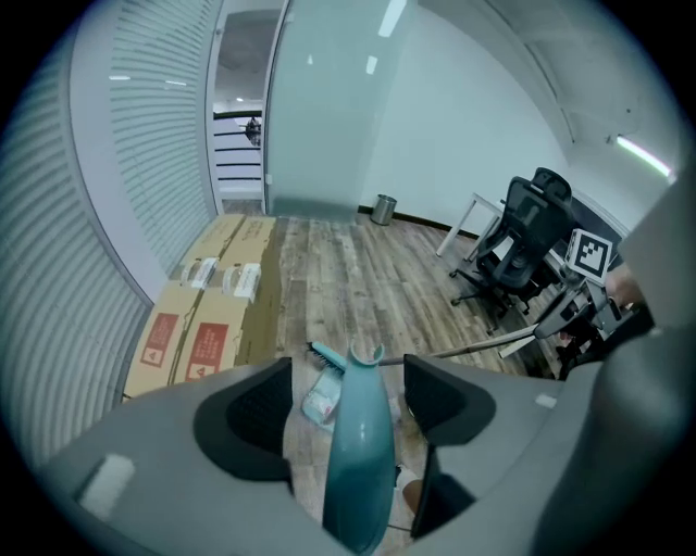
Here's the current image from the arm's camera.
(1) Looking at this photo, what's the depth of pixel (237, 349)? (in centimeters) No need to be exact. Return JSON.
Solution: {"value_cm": 27}
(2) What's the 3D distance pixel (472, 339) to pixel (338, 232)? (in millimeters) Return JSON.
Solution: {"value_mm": 1415}
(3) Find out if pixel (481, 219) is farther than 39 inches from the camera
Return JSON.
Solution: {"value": true}
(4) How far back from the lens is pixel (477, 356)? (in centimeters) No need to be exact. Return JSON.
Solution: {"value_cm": 87}
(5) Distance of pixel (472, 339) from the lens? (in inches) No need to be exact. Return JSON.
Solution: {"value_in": 38}
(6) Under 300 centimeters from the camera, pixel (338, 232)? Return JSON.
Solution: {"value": true}
